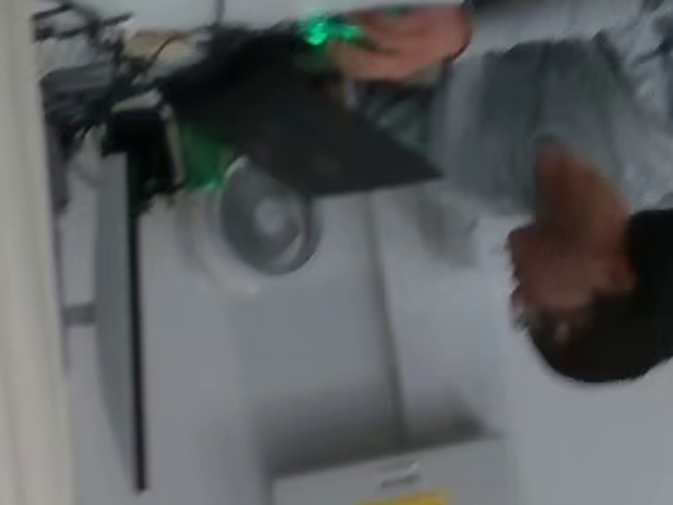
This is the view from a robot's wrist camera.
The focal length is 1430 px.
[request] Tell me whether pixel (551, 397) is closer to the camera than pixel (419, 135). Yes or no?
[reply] No.
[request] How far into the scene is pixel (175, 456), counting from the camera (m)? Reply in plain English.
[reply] Its depth is about 3.12m.
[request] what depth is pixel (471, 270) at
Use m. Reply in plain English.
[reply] The camera is 3.17m from pixel (471, 270).
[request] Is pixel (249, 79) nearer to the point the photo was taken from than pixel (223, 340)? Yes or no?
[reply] Yes.
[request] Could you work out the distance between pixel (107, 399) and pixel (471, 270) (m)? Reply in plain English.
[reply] approx 1.55m
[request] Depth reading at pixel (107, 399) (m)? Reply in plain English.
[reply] Around 1.74m.
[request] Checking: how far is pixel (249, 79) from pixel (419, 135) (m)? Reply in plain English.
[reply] Just about 0.50m.
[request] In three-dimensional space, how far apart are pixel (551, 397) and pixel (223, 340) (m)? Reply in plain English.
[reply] Around 0.74m, point to point.
